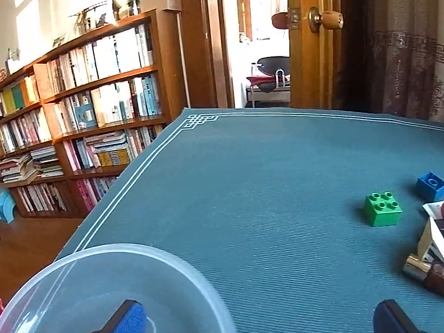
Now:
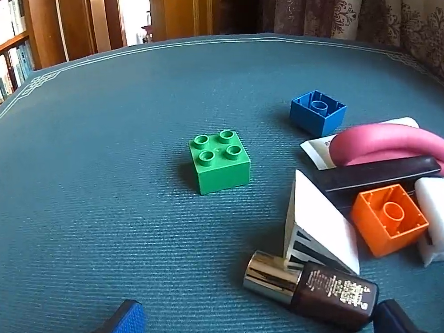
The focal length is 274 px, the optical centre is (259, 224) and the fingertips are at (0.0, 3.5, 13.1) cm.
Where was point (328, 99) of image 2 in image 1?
[437, 178]
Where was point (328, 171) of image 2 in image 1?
[440, 220]
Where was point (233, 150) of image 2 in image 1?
[393, 204]
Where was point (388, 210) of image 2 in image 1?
out of view
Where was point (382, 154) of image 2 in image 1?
out of view
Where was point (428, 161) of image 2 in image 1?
out of view
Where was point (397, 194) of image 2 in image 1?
out of view
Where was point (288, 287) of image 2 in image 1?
[424, 271]
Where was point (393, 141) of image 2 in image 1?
out of view
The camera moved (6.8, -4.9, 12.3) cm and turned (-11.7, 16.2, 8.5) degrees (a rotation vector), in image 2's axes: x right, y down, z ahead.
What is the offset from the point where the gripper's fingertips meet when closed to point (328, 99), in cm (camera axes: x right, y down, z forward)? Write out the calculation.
In image 1: (437, 178)
Lens distortion: too large to triangulate
Depth ≈ 19.6 cm
Right of the camera ≈ 5.5 cm
Down from the camera ≈ -9.9 cm
From the fingertips = (right, down, depth) - fingertips = (5.5, -9.9, 19.6) - (0.0, 3.5, 13.1) = (5.5, -13.4, 6.5) cm
Would closing now pinch that exact spot? no
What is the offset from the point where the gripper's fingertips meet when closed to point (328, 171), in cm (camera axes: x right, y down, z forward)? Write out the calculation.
In image 1: (440, 220)
Lens distortion: too large to triangulate
Depth ≈ 14.0 cm
Right of the camera ≈ 3.7 cm
Down from the camera ≈ -2.8 cm
From the fingertips = (right, down, depth) - fingertips = (3.7, -2.8, 14.0) - (0.0, 3.5, 13.1) = (3.7, -6.3, 0.9) cm
Would closing now pinch that exact spot? no
